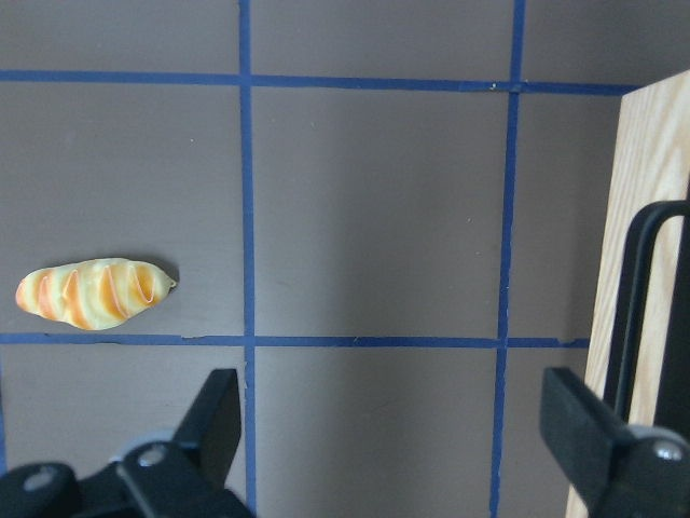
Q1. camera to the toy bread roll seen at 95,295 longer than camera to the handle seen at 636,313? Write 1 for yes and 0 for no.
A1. 1

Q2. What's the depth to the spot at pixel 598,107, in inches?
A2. 17.8 inches.

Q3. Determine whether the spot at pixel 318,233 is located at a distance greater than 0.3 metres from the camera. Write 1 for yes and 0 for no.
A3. 1

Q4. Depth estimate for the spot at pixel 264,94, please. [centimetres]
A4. 44.4 centimetres.

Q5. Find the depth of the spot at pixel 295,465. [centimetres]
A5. 48.5 centimetres.

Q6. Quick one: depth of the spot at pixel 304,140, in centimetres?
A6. 45.0 centimetres.

